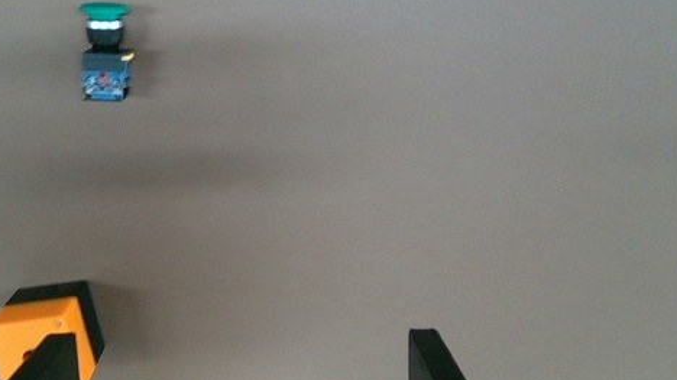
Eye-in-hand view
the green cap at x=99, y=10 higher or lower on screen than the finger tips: higher
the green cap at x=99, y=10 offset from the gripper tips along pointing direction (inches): 11.5
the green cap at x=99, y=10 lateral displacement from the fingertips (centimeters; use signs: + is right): -13.0
